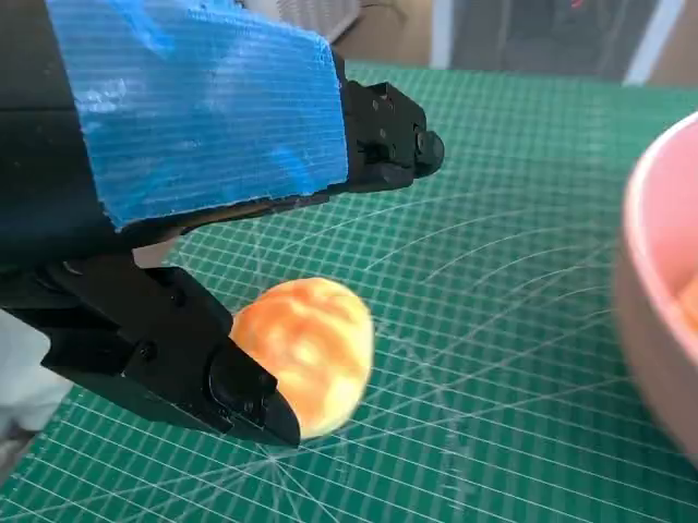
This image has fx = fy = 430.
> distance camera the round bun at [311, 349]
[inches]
About 7 inches.
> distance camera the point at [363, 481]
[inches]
About 8 inches.
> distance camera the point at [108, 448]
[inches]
About 8 inches.
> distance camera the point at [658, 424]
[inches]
About 7 inches.
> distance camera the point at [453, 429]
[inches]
About 8 inches.
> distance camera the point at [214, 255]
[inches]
About 11 inches.
